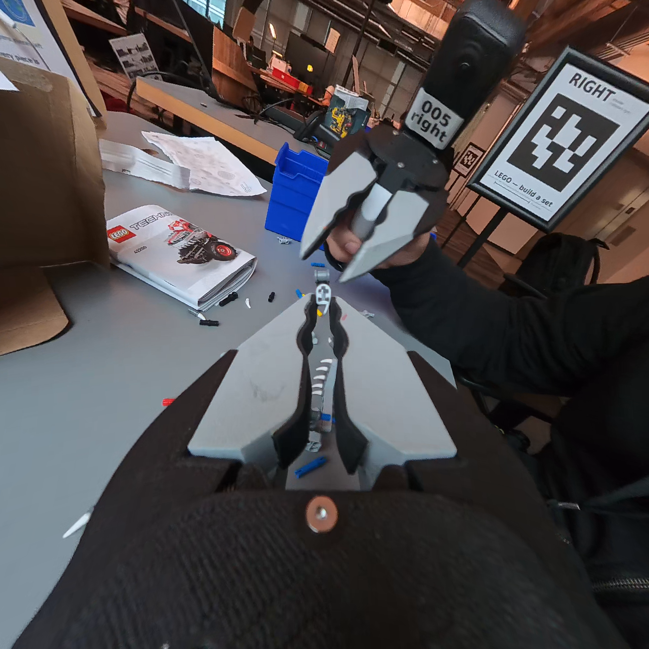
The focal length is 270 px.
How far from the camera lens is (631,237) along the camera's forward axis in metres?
4.077

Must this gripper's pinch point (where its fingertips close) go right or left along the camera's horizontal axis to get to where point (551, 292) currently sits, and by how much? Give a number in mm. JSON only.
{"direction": "right", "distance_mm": 799}

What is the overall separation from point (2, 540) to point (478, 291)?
43.4 centimetres

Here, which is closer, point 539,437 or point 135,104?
point 539,437

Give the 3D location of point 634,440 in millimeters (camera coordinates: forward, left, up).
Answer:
(253, -288, -108)

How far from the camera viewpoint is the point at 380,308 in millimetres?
404

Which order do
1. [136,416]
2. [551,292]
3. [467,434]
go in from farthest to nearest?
[551,292], [136,416], [467,434]

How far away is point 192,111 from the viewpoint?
59.5cm

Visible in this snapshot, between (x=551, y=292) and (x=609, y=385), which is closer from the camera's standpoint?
(x=609, y=385)

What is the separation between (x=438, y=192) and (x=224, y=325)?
0.714ft

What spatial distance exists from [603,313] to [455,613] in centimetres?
41.3

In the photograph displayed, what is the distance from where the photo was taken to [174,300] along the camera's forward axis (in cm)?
25.9

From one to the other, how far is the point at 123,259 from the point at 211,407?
0.815 feet

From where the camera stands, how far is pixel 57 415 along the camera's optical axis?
0.522ft

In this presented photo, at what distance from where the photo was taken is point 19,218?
0.646 feet

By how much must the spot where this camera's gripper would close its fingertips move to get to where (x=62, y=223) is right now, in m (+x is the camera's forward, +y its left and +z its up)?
(0.065, 0.209, 0.065)

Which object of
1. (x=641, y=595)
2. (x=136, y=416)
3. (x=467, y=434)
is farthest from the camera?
(x=641, y=595)

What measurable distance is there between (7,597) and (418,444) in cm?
17.5

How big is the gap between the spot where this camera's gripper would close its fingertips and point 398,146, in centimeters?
15.3

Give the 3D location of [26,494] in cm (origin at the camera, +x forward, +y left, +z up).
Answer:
(13.2, 14.4, -8.2)

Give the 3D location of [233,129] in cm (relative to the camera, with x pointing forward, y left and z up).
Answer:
(60.1, 20.1, 43.0)

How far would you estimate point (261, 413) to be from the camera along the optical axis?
73mm

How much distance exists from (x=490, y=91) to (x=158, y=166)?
0.426 metres

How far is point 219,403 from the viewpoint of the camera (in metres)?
0.076

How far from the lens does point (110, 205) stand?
1.080 feet

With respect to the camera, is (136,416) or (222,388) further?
(136,416)

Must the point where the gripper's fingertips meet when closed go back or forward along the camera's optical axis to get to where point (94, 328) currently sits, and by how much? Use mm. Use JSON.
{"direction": "forward", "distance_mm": 55}
